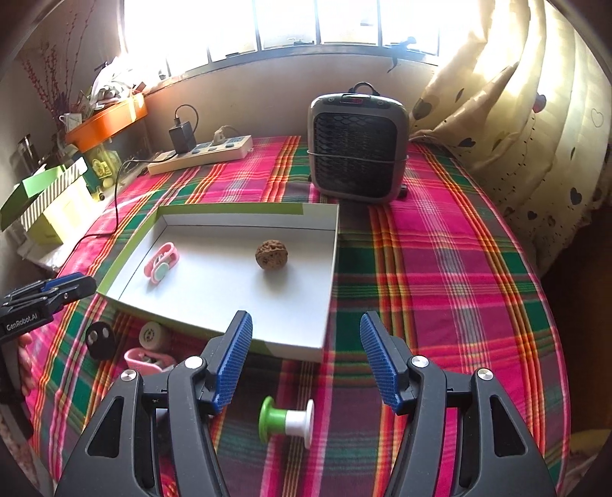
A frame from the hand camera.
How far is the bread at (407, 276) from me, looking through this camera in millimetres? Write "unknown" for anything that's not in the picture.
unknown

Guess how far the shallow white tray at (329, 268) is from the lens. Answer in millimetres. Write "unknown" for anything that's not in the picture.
approximately 221mm

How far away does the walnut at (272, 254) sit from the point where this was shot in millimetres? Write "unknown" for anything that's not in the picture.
approximately 211mm

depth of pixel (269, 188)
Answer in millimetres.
approximately 331mm

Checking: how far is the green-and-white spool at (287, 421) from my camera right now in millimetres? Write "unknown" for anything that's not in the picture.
approximately 116mm

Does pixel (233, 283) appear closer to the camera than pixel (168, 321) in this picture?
no

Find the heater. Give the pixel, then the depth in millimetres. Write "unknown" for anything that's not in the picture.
(358, 147), 233mm

